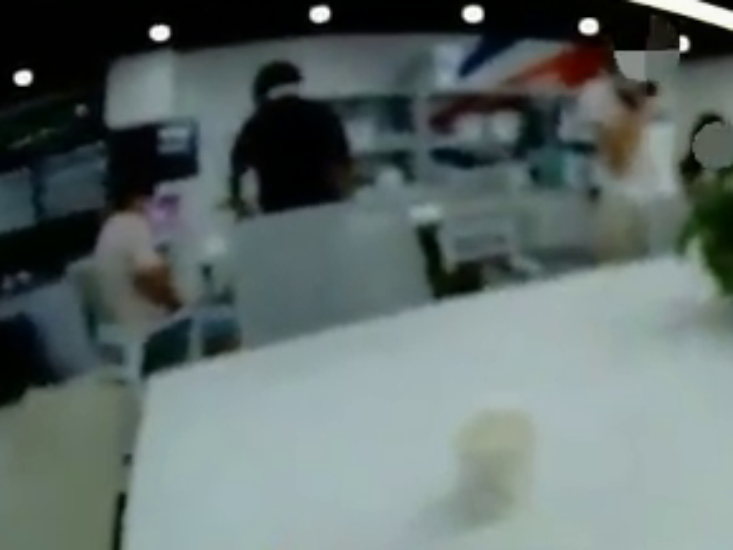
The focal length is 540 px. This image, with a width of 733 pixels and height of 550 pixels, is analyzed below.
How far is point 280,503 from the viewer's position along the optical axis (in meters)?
0.561

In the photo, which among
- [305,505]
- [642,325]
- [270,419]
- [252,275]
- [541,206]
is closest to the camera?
[305,505]

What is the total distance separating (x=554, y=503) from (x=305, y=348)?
2.250 ft

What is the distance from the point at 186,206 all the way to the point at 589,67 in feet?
16.475

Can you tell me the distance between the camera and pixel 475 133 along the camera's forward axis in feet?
18.093

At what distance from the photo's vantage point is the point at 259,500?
57.3cm

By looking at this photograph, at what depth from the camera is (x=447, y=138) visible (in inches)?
214.73

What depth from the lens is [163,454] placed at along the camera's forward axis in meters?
0.720

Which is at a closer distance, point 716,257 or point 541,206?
point 716,257

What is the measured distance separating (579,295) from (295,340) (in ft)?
2.108

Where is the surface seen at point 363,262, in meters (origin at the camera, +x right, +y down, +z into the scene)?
(-0.006, -0.029, 1.255)

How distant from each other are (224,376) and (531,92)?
18.369ft

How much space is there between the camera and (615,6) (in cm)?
569.9

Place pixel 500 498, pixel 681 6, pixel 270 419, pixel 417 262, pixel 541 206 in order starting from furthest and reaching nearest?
pixel 681 6 > pixel 541 206 > pixel 417 262 > pixel 270 419 > pixel 500 498

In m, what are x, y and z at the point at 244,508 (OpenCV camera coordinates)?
(-0.154, 0.247, 0.562)

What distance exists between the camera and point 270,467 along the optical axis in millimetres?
644

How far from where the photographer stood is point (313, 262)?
1223mm

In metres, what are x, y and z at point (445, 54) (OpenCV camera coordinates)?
(0.679, -2.351, 5.443)

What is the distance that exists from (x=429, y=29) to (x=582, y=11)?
1998 mm

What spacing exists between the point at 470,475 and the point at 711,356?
51.0cm

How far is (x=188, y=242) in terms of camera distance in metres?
3.134

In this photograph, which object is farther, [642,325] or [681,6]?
[681,6]
